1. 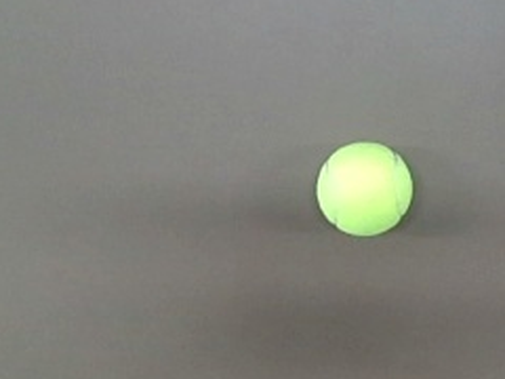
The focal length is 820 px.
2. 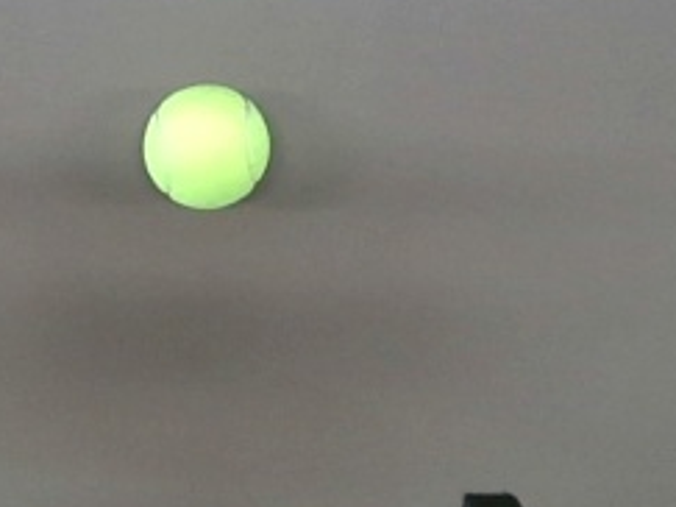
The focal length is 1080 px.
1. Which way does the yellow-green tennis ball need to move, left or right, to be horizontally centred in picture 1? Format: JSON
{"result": "left"}
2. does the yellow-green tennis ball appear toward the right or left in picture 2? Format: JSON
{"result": "left"}
